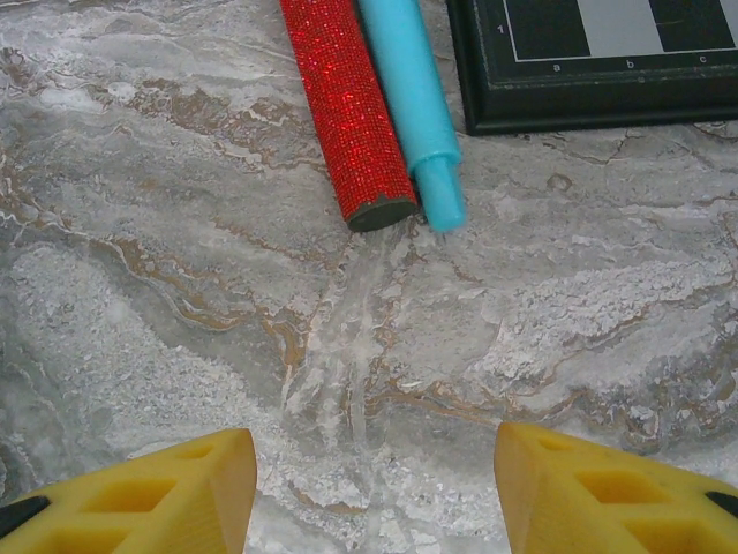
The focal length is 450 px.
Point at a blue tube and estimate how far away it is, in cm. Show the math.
Position in the image: (409, 97)
Edge pixels: (392, 119), (446, 103)
Size in pixels = sqrt((446 - 392)^2 + (119 - 103)^2) = 56 px
Physical size ≈ 3.0 cm
Depth = focal length * physical size / size in pixels = 450 * 3.0 / 56 = 24.1 cm
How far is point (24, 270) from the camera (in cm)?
24.3
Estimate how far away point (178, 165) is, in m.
0.260
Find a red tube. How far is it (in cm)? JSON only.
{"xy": [347, 110], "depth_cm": 23.2}
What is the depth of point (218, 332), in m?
0.237
